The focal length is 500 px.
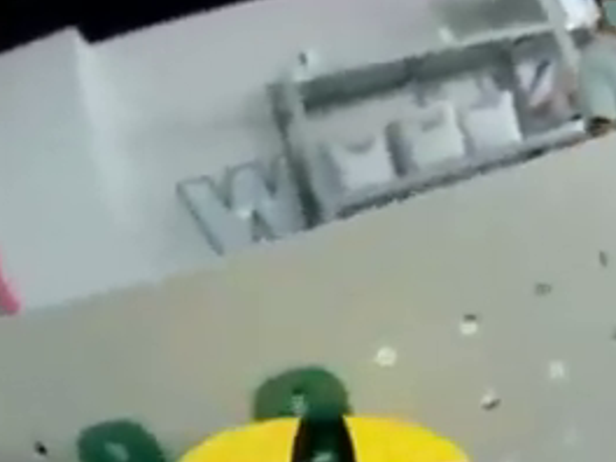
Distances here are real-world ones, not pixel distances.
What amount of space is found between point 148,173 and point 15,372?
253.5cm

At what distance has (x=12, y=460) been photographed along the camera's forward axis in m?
0.117

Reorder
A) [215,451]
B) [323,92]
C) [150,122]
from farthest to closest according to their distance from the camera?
1. [150,122]
2. [323,92]
3. [215,451]

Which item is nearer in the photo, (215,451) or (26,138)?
(215,451)

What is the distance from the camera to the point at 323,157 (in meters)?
2.098

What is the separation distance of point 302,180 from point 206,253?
0.615 meters

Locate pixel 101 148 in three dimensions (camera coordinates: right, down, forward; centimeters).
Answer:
(-106.9, -41.1, 238.7)

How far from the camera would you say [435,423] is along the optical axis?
13.2cm

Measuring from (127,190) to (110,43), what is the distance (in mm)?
877

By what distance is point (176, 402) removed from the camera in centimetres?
12.4

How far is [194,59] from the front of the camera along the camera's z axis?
8.397 feet

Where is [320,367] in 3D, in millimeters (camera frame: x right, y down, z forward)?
(3, 36, 129)

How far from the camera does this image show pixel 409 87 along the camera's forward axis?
8.120 feet

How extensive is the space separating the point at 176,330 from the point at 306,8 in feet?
9.170

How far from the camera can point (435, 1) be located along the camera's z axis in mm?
2651

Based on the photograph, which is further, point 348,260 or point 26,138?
point 26,138

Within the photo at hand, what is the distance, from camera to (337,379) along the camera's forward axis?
0.416 feet

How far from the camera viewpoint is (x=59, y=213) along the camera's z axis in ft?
7.449

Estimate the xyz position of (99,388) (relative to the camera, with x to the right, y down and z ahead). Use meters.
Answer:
(-0.056, 0.043, 0.121)

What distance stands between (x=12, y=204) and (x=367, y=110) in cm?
192.6

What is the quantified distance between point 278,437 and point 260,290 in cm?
4.1

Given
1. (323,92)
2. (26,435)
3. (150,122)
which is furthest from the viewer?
(150,122)

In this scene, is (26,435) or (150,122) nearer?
(26,435)
